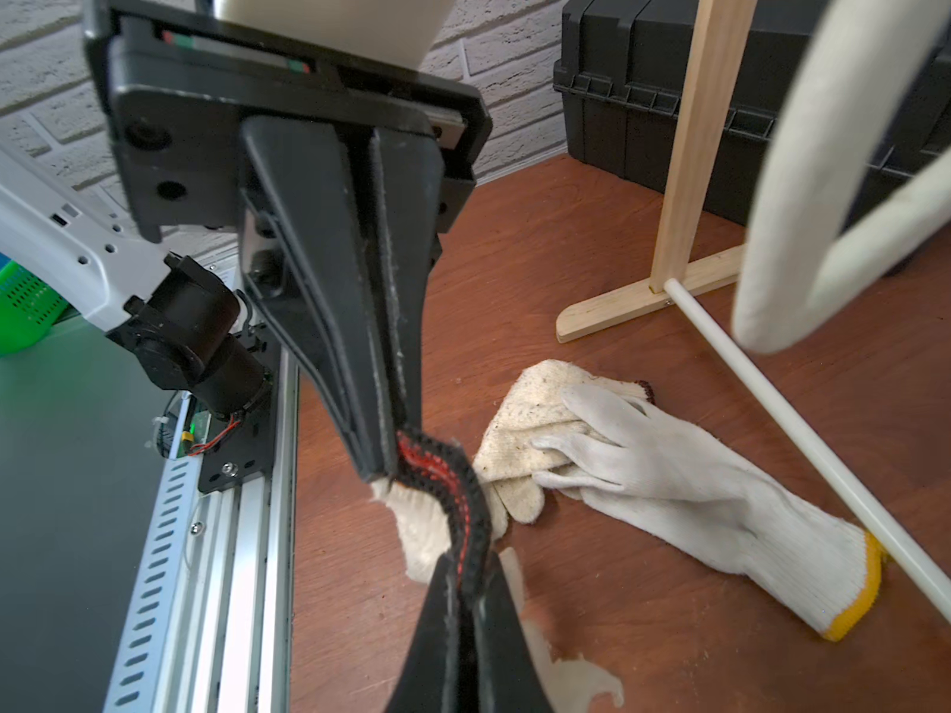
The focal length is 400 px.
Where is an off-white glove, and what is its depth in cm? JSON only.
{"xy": [664, 479], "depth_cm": 26.8}
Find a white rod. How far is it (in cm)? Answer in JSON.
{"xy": [938, 590], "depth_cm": 20.2}
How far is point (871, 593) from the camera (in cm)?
22.1
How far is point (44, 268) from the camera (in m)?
0.29
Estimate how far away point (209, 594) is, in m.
0.32
